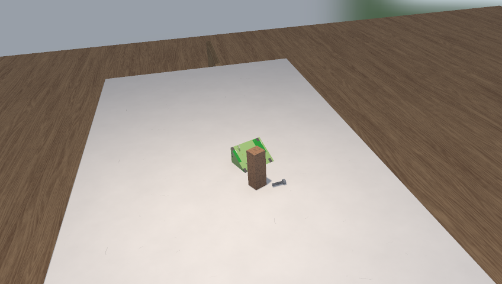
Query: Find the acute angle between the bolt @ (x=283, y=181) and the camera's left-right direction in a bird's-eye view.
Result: approximately 21°
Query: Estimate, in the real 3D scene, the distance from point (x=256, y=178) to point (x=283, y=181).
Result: approximately 54 mm
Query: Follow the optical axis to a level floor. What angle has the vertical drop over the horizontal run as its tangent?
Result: approximately 29°
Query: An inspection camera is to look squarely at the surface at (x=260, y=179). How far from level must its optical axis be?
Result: approximately 0°
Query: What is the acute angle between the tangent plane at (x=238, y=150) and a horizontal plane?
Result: approximately 34°
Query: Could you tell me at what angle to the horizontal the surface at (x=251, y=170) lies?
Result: approximately 90°
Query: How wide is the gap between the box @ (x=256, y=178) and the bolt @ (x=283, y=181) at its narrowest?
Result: approximately 10 mm
